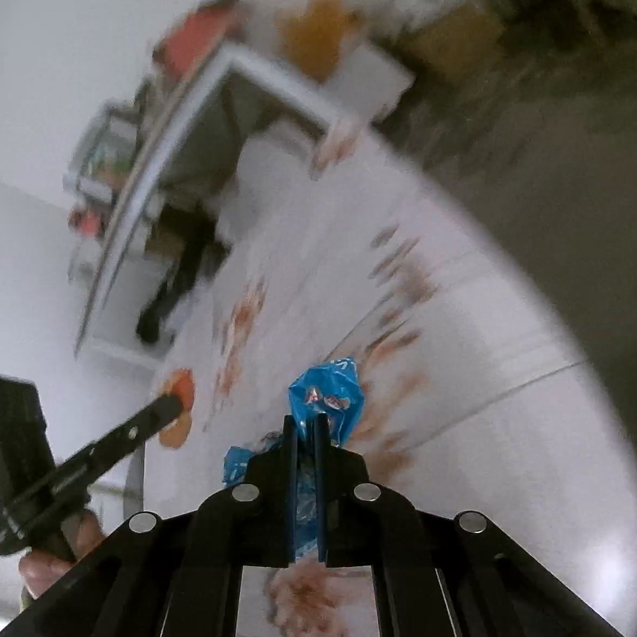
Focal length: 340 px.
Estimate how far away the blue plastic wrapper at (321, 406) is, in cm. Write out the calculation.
Physical span ≈ 2.8 cm
Edge pixels: (292, 414), (363, 396)
Span in pixels = √((363 − 292)² + (414 − 396)²) = 73 px
Distance from the camera = focal length × physical span / span in pixels = 340 × 2.8 / 73 = 13.0 cm
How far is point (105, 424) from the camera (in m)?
1.464
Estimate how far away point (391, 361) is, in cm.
19.6
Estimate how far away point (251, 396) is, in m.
0.325
